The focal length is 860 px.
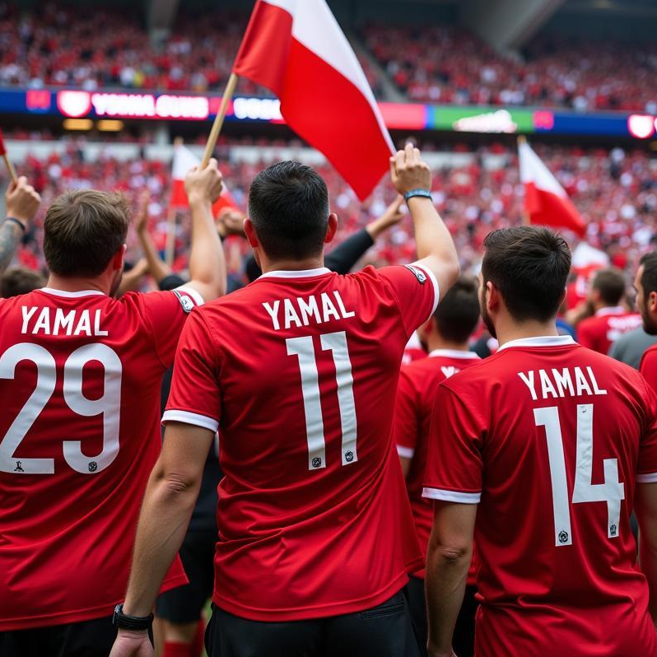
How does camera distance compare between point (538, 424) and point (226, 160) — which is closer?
point (538, 424)

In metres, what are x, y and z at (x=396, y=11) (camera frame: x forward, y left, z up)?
(35.04, -2.79, 13.00)

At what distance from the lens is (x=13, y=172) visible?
334 centimetres

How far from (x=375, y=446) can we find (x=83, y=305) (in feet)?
3.02

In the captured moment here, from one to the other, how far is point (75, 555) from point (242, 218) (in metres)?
2.05

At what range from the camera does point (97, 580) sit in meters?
2.36

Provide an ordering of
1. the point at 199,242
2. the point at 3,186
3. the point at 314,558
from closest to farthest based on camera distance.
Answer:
the point at 314,558, the point at 199,242, the point at 3,186

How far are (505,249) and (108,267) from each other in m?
1.16

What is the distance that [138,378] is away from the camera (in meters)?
2.45

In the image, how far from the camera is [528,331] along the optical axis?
2.40m

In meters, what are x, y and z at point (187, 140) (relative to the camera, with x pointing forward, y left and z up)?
(29.16, 4.83, 6.44)

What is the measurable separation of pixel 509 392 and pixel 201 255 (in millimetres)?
1032

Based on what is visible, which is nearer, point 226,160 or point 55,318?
point 55,318

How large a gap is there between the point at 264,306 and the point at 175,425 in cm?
38

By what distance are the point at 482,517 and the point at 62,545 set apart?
1157 millimetres

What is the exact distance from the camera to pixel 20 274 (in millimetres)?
3886

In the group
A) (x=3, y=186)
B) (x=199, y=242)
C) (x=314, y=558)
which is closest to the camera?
(x=314, y=558)

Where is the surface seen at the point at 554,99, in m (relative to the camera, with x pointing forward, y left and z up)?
(32.05, -8.46, 8.58)

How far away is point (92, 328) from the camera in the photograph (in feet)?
7.87

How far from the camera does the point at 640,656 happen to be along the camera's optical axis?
2.23 m

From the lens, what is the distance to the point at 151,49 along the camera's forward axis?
2920 cm

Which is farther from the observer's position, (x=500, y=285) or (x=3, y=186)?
(x=3, y=186)

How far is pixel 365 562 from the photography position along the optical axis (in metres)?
2.19
